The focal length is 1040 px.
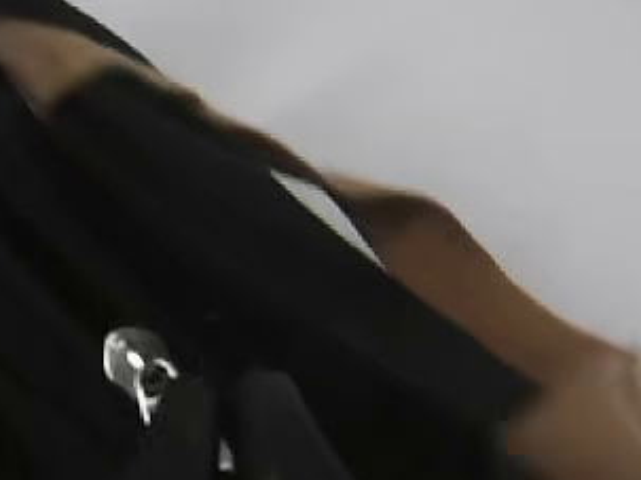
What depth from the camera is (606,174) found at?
341mm

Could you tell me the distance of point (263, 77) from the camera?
370 millimetres

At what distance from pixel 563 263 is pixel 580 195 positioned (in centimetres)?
2.4

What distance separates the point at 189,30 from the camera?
38.2 cm

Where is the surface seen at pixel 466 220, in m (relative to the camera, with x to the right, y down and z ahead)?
(0.047, -0.006, 0.340)

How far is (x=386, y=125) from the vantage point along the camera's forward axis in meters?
0.357

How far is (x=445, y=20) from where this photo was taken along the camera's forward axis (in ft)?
1.217

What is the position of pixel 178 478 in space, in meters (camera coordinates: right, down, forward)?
(-0.013, 0.022, 0.093)

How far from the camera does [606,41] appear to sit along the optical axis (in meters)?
0.360

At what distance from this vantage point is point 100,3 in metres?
0.392

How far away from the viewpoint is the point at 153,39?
38.2 cm

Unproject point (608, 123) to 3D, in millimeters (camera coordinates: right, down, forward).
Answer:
(93, -38, 348)

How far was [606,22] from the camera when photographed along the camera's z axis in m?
0.363
